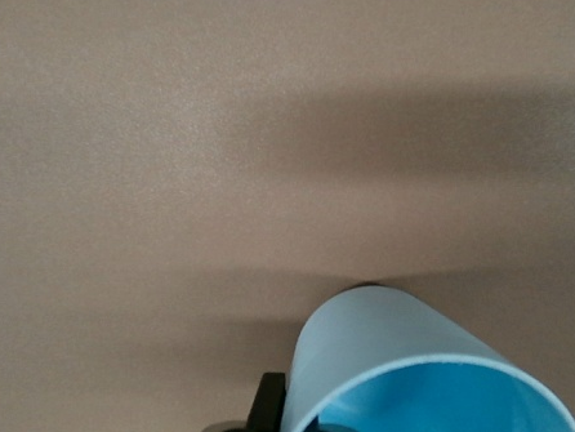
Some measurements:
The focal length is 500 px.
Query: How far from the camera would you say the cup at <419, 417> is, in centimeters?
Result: About 18.7 centimeters from the camera.
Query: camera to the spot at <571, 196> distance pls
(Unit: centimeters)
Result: It's roughly 17.4 centimeters from the lens.
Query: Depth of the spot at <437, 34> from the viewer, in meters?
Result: It's 0.171 meters away.
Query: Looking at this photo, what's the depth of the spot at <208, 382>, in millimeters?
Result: Maybe 201 millimeters.
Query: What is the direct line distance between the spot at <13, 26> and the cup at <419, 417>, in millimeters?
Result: ~208 millimeters
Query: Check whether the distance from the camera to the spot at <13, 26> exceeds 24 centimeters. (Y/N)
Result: N
